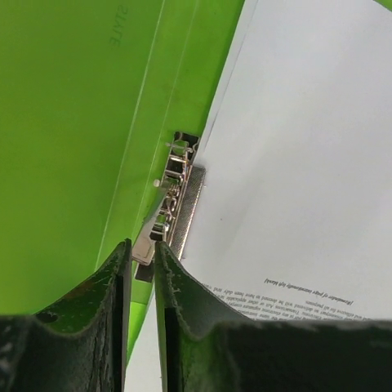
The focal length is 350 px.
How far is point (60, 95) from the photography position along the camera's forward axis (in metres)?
0.195

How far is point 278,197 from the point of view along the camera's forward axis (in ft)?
0.766

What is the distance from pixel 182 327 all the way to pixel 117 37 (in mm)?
176

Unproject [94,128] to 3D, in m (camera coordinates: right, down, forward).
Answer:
(-0.060, -0.040, 0.203)

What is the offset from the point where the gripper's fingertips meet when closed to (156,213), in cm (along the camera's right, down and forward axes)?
(-0.3, -1.0, 7.4)

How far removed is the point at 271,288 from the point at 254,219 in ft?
0.172

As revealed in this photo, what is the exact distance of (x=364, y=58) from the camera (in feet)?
0.723

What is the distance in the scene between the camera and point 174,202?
0.725 ft

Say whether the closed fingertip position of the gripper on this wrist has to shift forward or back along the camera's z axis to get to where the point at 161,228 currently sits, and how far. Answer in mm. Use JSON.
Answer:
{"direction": "forward", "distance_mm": 76}

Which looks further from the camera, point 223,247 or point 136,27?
point 223,247

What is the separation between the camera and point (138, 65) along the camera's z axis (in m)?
0.199

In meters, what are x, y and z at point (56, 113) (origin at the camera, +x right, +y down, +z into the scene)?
(-0.081, -0.048, 0.197)

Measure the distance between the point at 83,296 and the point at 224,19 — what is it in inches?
6.94

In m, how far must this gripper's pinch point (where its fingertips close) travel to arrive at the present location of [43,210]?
0.095

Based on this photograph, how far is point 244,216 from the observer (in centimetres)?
23.2

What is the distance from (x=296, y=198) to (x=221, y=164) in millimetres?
55

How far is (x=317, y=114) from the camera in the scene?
0.735 ft

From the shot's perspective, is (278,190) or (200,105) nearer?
(200,105)

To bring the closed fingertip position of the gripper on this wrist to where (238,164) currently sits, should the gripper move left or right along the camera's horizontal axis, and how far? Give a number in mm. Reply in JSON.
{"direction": "right", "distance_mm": 48}

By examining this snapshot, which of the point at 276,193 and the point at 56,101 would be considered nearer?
the point at 56,101

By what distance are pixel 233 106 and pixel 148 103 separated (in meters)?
0.050

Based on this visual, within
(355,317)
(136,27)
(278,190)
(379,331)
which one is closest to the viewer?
(379,331)

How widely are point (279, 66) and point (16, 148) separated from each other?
0.531ft

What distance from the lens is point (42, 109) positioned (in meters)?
0.195

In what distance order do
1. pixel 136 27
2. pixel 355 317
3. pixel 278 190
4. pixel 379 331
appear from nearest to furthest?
1. pixel 379 331
2. pixel 136 27
3. pixel 278 190
4. pixel 355 317

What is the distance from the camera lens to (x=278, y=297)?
9.94 inches

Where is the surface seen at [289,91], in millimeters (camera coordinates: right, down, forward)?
(55, -62, 217)
